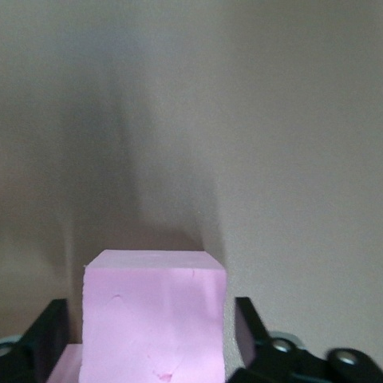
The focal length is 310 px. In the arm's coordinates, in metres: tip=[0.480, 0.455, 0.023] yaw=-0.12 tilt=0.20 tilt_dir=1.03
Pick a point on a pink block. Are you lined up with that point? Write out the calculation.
Pink block: at (153, 319)
Spot straight below the gripper: (152, 305)
Error right in the image ≈ -0.001 m
Error up in the image ≈ 0.006 m, after correcting for the viewing angle (in raw pixels, the point is below the landing spot)
Image right, in the arm's axes = (cos(yaw), sin(yaw)) = (cos(-0.12), sin(-0.12)) = (0.993, -0.120)
Image up, in the arm's axes = (-sin(yaw), cos(yaw)) = (0.120, 0.993)
Move = error right × image right + error up × image up = -0.001 × (0.993, -0.120) + 0.006 × (0.120, 0.993) = (0.000, 0.006) m
New position = tip + move = (0.480, 0.455) + (0.000, 0.006) = (0.480, 0.461) m
Length of the move = √(0.000² + 0.006²) = 0.006 m
Lined up (within 0.02 m)? 0.006 < 0.02, so yes
